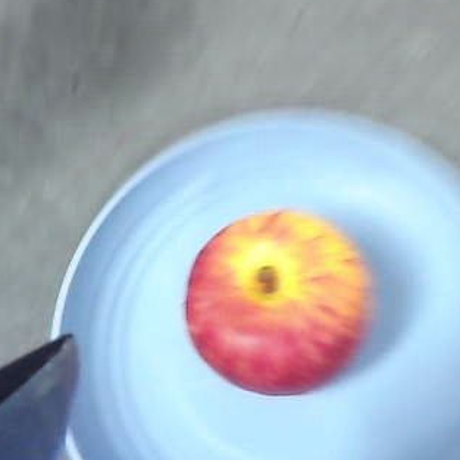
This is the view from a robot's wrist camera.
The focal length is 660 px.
Q1. Quick one: depth of the apple? Measure in centimeters.
A1. 23.9 cm

Q2. The apple: how wide? Measure in centimeters.
A2. 7.0 cm

